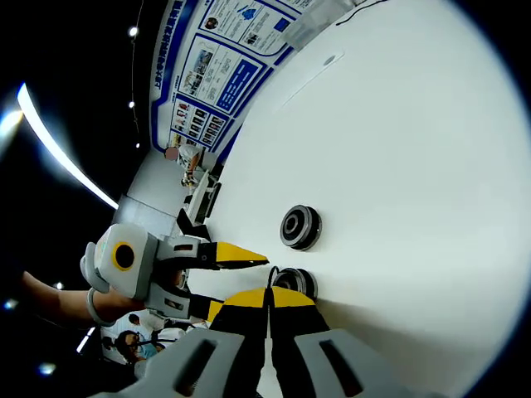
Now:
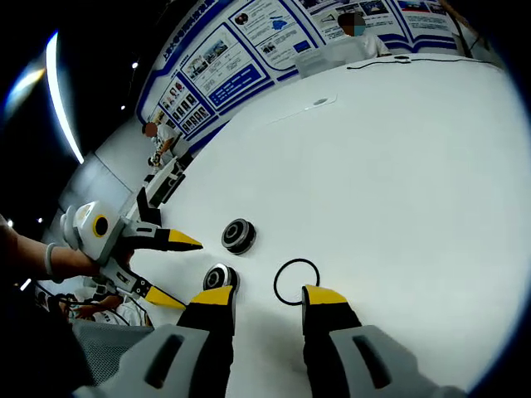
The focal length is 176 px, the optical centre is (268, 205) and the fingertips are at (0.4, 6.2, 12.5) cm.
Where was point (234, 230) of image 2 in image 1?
[294, 222]
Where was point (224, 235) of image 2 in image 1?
[283, 232]
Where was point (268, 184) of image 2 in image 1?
[314, 157]
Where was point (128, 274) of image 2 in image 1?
[181, 297]
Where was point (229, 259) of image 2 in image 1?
[297, 259]
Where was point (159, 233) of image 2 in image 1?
[203, 249]
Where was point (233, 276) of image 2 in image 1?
[307, 280]
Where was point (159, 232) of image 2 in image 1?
[203, 248]
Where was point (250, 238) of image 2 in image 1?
[316, 225]
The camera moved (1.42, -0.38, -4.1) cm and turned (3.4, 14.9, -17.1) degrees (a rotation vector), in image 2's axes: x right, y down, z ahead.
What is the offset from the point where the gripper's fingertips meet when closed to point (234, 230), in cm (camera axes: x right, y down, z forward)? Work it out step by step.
Match in image 1: (294, 222)
Lens distortion: small
With the camera's turn undone = (294, 222) rotated by (-3.4, -14.9, 17.1) degrees = (241, 233)
Shift in x = 241 - 234 = 7 px, too small to triangulate
Depth ≈ 20.8 cm
Right of the camera ≈ -4.1 cm
Down from the camera ≈ 3.1 cm
Offset = (right, down, depth) - fingertips = (-4.1, 3.1, 20.8) - (0.4, 6.2, 12.5) = (-4.5, -3.1, 8.3) cm
Between the fingers? no
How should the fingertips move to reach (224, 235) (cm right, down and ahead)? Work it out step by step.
Match in image 1: (283, 232)
Lens distortion: small
With the camera's turn undone = (283, 232) rotated by (-3.4, -14.9, 17.1) degrees = (227, 240)
Shift in y = 240 - 235 = 5 px, too small to triangulate
Depth ≈ 21.2 cm
Right of the camera ≈ -5.5 cm
Down from the camera ≈ 3.8 cm
Offset = (right, down, depth) - fingertips = (-5.5, 3.8, 21.2) - (0.4, 6.2, 12.5) = (-5.9, -2.4, 8.7) cm
Between the fingers? no
